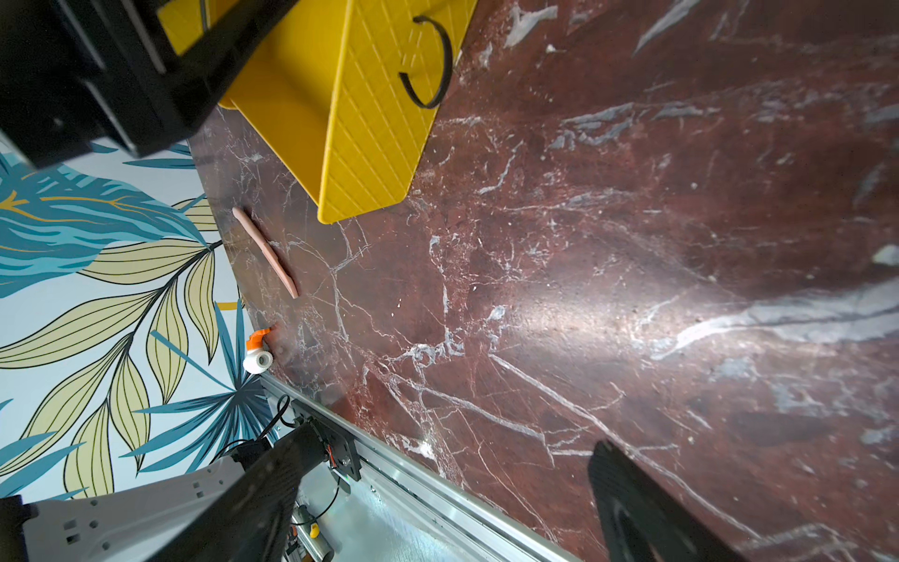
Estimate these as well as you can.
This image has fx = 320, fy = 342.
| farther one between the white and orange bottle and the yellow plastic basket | the white and orange bottle |
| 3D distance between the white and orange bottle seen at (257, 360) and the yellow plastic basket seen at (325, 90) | 0.501 m |
